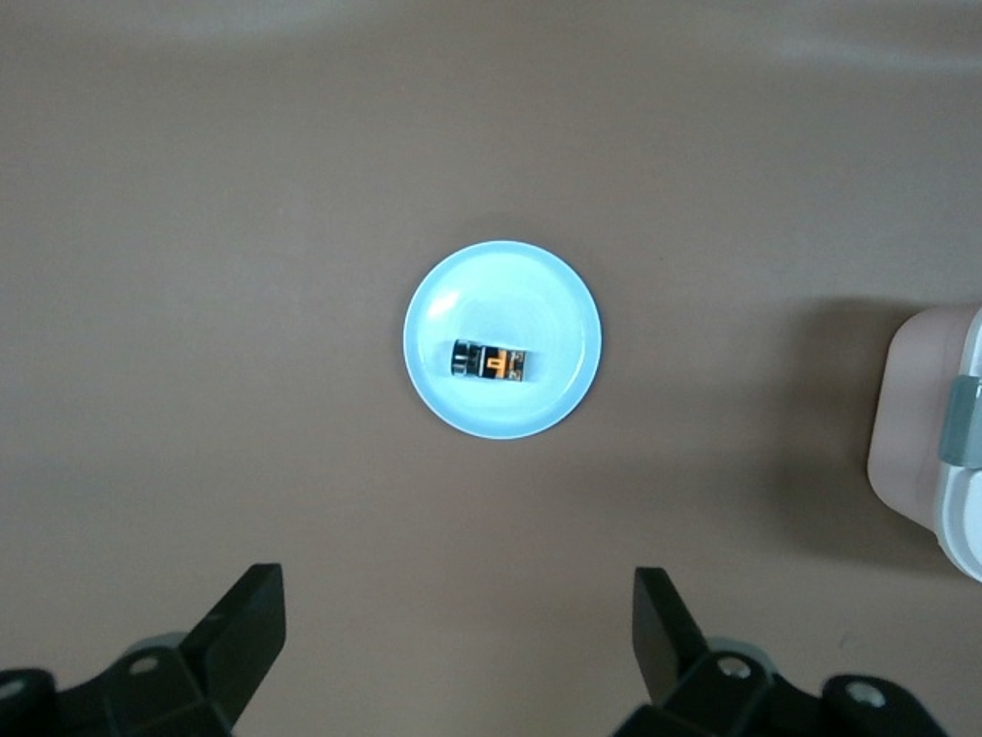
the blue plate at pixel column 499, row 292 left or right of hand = right
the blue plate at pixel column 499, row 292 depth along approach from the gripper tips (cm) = 41.5
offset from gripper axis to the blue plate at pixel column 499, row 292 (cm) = right: 1.3; up: 10.5
